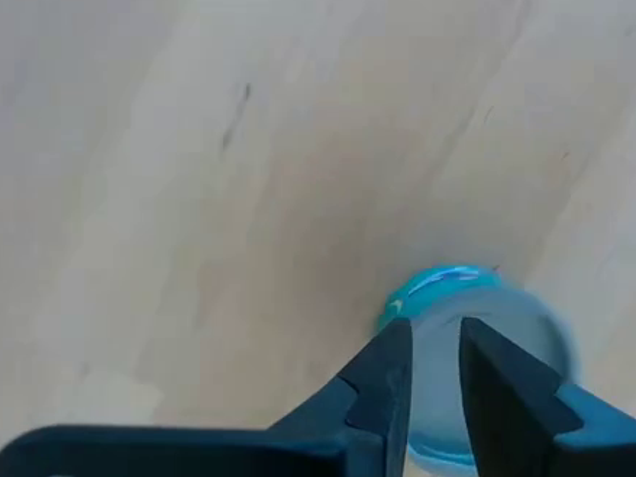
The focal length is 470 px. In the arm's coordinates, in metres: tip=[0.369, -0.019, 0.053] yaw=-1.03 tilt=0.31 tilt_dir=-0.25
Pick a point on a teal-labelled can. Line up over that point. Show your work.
Teal-labelled can: at (448, 293)
Going straight down, the gripper lands at: (382, 288)
Error right in the image ≈ 0.021 m
Error up in the image ≈ -0.001 m
Image right, in the arm's axes = (cos(yaw), sin(yaw)) = (cos(-1.03), sin(-1.03)) = (0.515, -0.857)
Image up, in the arm's axes = (-sin(yaw), cos(yaw)) = (0.857, 0.515)
Move = error right * image right + error up * image up = 0.021 * (0.515, -0.857) + (-0.001) * (0.857, 0.515) = (0.010, -0.019) m
Goal = tip + move = (0.369, -0.019) + (0.010, -0.019) = (0.379, -0.038) m
Distance to move = sqrt(0.010^2 + (-0.019)^2) = 0.021 m
Already lined up (within 0.02 m)? 0.021 >= 0.02, so no
